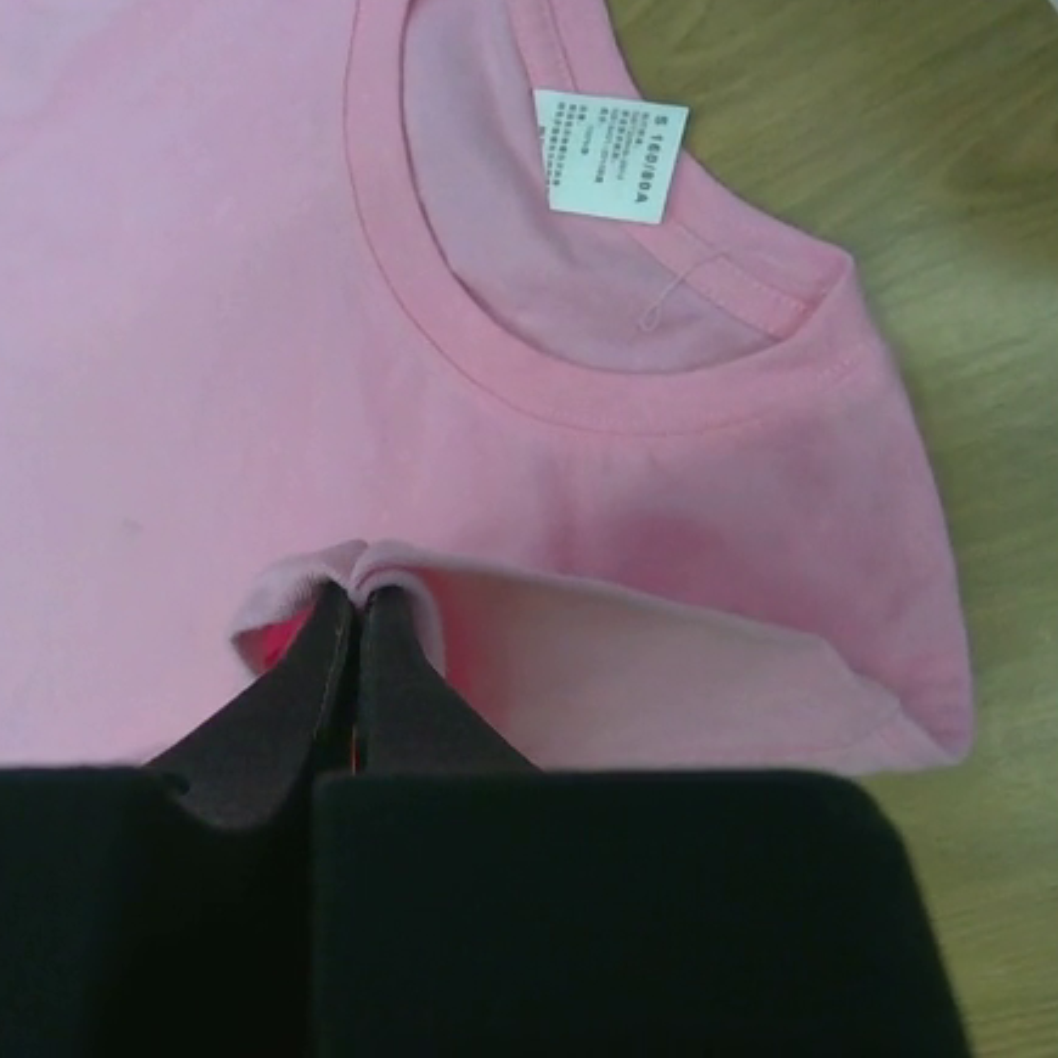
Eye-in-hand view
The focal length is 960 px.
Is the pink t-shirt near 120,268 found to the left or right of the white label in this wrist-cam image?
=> left
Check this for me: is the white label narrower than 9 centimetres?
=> yes
